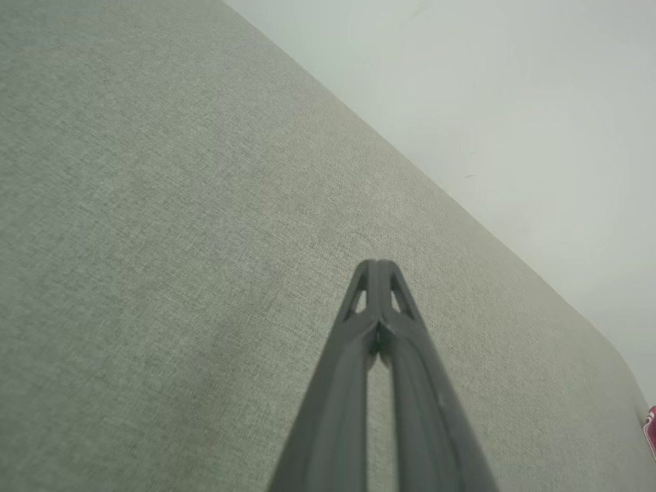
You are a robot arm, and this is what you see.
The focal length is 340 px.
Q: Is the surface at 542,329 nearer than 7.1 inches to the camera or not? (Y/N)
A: N
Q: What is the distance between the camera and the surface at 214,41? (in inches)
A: I'd say 12.3 inches.
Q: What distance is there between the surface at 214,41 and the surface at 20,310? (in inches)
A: Just about 11.0 inches.
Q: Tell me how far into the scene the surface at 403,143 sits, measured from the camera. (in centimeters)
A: About 63.1 centimeters.
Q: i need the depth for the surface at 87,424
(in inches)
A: It's 4.8 inches away.
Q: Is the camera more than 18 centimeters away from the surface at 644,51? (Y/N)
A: Y
